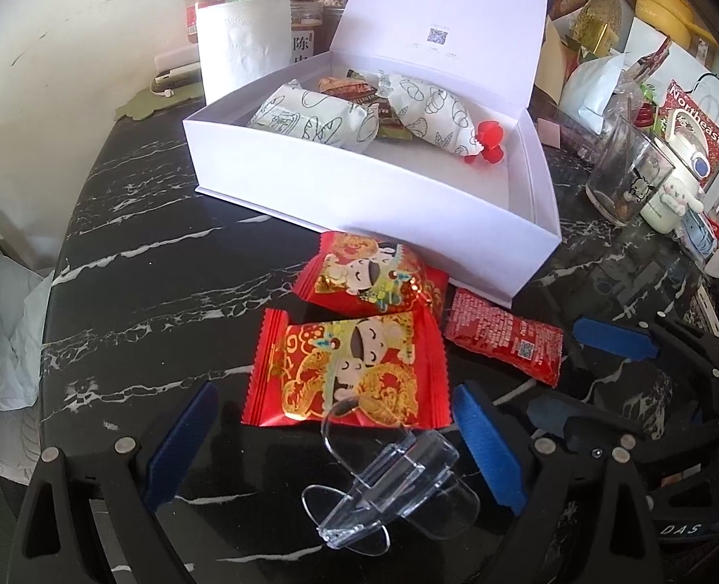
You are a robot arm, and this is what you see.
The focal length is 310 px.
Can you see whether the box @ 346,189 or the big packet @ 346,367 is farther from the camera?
box
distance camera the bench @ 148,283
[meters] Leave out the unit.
0.146
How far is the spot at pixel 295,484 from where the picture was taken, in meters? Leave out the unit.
0.105
